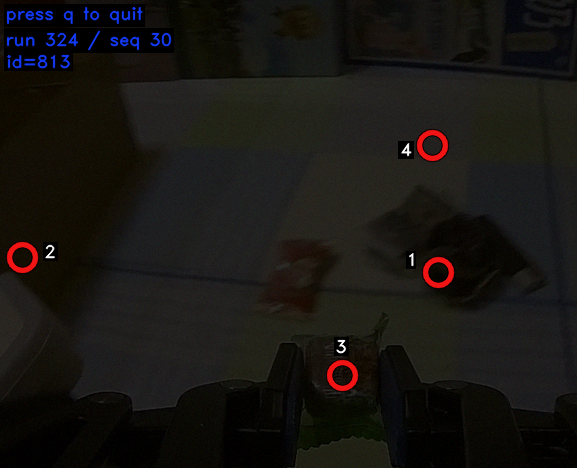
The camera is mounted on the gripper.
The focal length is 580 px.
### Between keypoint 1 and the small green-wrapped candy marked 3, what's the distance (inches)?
Looks like 11.6 in.

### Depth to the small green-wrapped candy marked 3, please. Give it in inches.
About 4.9 in.

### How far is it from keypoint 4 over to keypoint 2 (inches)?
Around 15.1 in, point to point.

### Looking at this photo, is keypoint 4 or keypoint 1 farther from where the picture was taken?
Looks like keypoint 4.

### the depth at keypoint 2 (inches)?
Roughly 15.8 in from the viewpoint.

